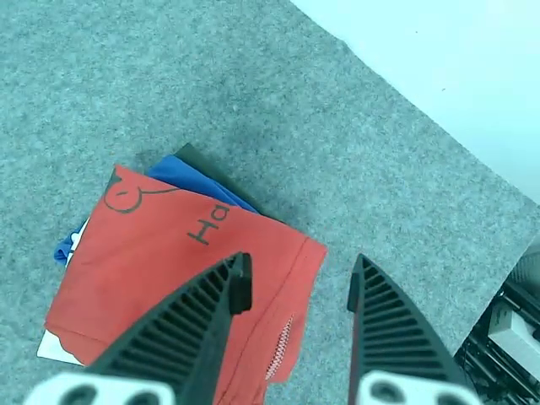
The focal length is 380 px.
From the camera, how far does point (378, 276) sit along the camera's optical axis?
4.56 inches

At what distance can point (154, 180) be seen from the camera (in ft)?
0.951

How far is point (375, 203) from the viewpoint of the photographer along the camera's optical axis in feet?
1.284

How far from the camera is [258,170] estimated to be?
0.384 m

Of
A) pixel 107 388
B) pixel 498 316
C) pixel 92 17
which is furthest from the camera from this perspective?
pixel 498 316

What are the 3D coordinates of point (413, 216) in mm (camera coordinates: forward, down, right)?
(393, 14, 140)

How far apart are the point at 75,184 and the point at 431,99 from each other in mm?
374

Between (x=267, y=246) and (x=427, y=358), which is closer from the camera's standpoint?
(x=427, y=358)

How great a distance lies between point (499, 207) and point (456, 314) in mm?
128

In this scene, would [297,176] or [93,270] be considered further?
[297,176]

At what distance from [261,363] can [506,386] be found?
1129mm

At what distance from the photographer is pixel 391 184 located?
40.1 centimetres

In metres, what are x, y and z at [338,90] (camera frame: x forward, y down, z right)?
(0.426, -0.126, 0.068)

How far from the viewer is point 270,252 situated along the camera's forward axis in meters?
0.276

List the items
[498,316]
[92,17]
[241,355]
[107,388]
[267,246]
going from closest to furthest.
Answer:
[107,388] < [241,355] < [267,246] < [92,17] < [498,316]

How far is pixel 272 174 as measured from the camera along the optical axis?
38.4cm

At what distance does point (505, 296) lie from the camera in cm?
102.5

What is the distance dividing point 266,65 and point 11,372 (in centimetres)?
37.1

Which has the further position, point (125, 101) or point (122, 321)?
point (125, 101)

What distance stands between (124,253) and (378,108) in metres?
0.307

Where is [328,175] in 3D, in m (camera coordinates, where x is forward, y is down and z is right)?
(0.394, -0.029, 0.052)

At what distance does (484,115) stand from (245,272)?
14.38 inches

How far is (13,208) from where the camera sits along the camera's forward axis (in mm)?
339
